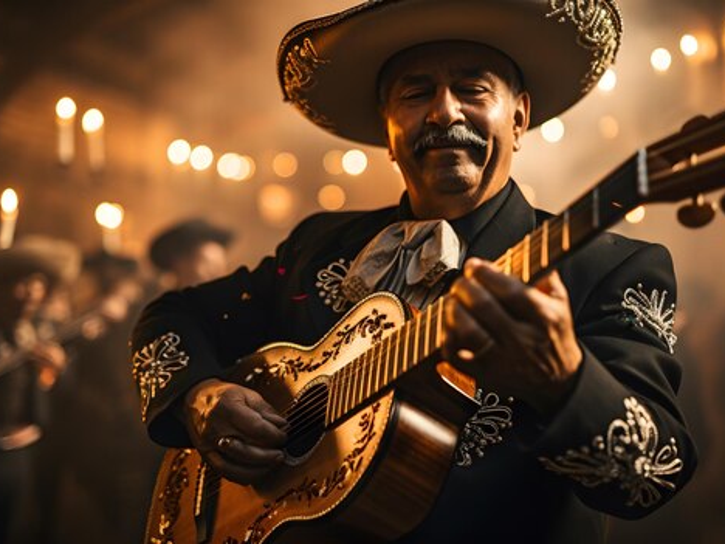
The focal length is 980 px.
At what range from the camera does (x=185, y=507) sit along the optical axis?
1.73 m

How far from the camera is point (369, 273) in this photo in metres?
1.70

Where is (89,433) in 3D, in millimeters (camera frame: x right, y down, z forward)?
(-1096, 646, 3929)

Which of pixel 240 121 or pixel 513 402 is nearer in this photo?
pixel 513 402

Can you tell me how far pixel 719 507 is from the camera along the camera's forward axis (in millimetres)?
2948

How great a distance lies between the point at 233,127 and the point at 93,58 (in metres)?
0.68

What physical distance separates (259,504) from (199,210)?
3025 mm

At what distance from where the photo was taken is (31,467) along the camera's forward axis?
381 cm

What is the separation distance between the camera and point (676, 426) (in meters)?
1.30

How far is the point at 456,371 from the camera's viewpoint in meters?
1.31

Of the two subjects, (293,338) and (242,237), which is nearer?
(293,338)

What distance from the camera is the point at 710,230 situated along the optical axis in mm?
3260

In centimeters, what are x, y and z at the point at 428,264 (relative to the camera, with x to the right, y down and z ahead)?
(11, -1, 158)

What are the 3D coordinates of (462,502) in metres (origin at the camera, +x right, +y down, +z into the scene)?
(0.15, 0.34, 1.45)

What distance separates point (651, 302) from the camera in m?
1.44

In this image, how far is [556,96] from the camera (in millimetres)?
1942

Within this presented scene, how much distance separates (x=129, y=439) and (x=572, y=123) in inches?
83.6

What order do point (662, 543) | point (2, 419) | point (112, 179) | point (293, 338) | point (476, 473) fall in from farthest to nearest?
point (112, 179)
point (2, 419)
point (662, 543)
point (293, 338)
point (476, 473)

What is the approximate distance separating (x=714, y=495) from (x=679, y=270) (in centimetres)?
76

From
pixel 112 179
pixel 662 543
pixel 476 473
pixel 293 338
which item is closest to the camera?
pixel 476 473

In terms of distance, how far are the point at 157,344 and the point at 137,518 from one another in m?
2.15

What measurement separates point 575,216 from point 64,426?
320cm

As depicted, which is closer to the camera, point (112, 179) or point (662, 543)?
point (662, 543)
